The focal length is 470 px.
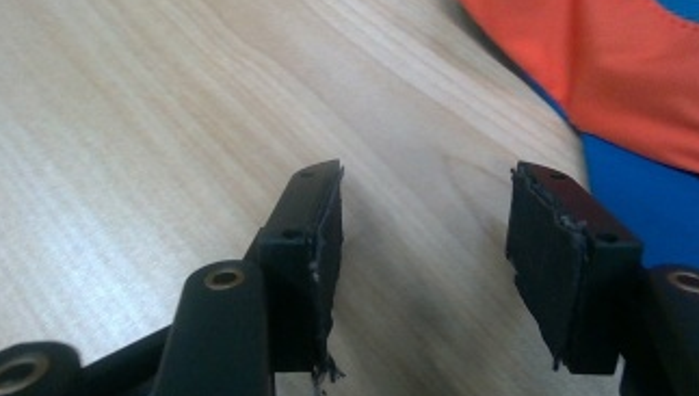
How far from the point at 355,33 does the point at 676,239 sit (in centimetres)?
9.8

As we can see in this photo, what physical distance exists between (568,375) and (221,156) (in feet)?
0.32

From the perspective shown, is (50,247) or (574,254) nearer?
(574,254)

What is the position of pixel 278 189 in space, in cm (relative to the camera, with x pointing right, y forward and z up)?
(-1.8, 12.0, 0.2)

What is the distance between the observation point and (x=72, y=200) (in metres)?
0.12

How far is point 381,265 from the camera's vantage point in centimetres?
11.1

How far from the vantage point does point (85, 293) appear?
0.11 meters

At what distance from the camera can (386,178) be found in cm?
11.9

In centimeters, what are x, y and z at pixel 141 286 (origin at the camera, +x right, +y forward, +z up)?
(-4.8, 11.2, -2.0)

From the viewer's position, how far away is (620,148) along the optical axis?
105 mm

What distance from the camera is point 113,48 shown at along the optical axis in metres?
0.14

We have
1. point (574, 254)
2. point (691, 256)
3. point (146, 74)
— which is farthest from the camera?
point (146, 74)

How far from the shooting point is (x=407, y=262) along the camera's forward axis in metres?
0.11

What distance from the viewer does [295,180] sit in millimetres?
93

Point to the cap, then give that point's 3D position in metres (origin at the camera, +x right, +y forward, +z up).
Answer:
(682, 42), at (0.073, 0.097, 0.034)

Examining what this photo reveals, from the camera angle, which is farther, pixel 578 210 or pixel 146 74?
pixel 146 74

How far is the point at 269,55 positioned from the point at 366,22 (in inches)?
1.21

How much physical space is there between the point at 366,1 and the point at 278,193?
0.224 ft
